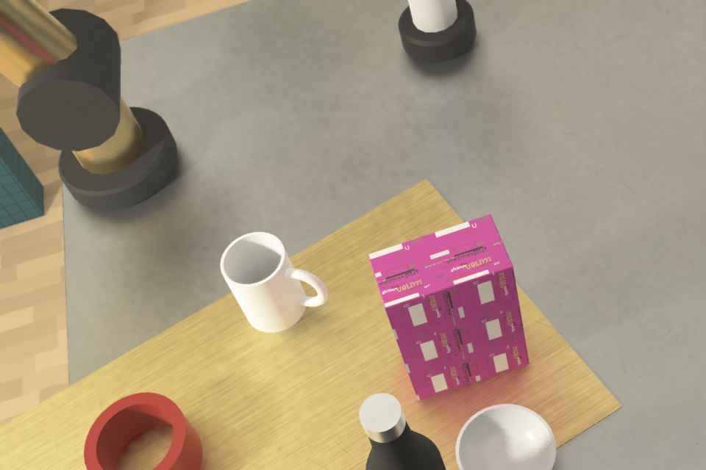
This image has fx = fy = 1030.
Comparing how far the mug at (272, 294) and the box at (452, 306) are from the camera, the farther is the mug.
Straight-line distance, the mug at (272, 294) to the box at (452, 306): 21.5 centimetres.
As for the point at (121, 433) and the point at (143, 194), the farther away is the point at (143, 194).
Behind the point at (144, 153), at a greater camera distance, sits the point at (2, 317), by 108.9 centimetres.
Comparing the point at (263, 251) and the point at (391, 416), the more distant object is the point at (263, 251).
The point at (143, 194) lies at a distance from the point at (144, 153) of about 4.9 centimetres.
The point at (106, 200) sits 119.5 centimetres from the camera.
